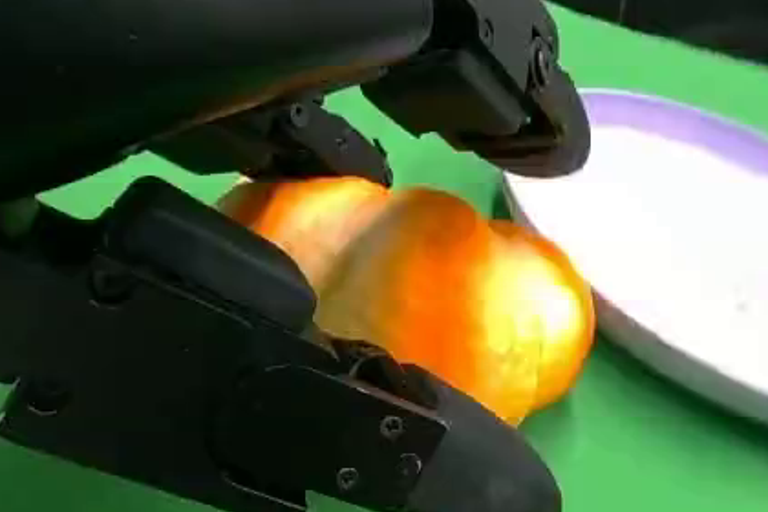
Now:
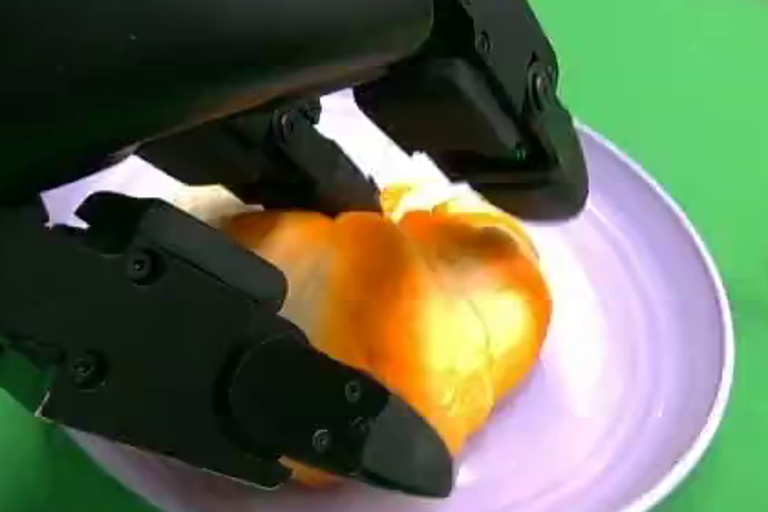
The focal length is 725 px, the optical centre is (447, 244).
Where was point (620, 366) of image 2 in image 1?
out of view
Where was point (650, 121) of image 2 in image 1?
out of view
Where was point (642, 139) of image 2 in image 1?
out of view
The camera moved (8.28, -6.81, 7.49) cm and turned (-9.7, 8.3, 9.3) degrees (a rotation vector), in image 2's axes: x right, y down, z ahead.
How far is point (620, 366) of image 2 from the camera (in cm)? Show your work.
In image 1: out of view, so can't triangulate
Depth: about 21.5 cm
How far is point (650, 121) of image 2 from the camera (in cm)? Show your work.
In image 1: out of view, so can't triangulate
Depth: about 34.6 cm
